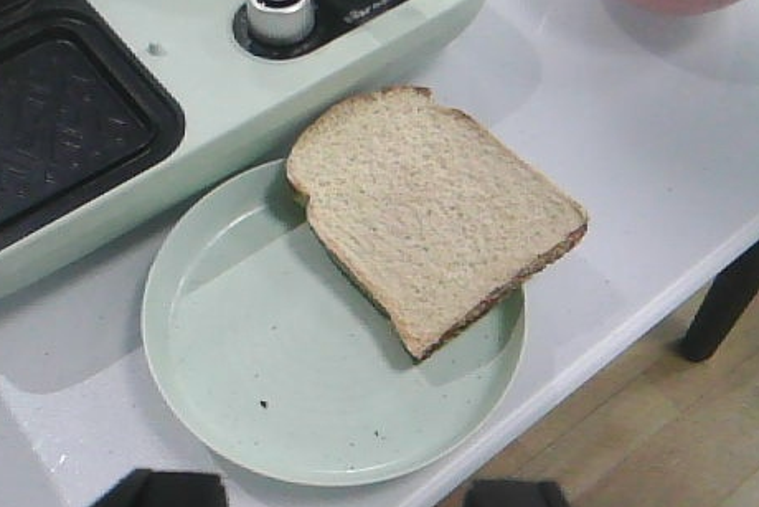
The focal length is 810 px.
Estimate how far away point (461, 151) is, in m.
0.418
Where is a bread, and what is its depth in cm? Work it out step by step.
Pixel: (424, 208)
Edges: (341, 267), (498, 139)
Size in pixels = sqrt((498 - 341)^2 + (267 - 139)^2) = 203 px
Actual size ≈ 10.6 cm
Depth = focal length * actual size / size in pixels = 810 * 10.6 / 203 = 42.3 cm
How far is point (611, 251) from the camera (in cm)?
43.1
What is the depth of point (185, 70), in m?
0.410
